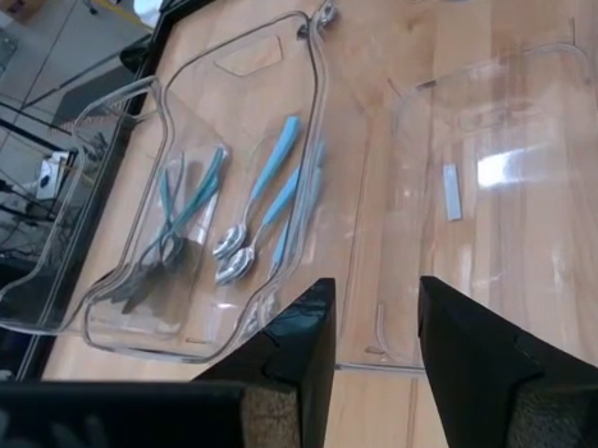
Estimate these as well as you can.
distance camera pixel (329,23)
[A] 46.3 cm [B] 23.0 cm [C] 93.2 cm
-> A
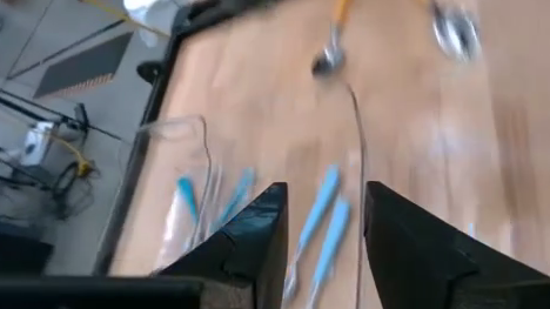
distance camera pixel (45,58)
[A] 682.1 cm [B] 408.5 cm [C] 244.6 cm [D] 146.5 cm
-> B
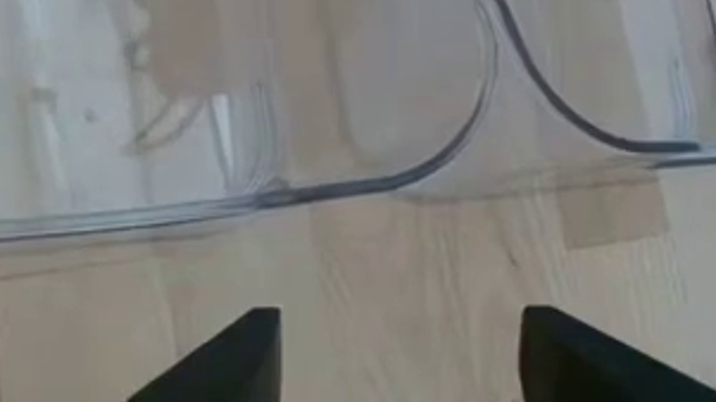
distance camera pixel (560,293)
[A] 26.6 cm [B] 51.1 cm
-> A
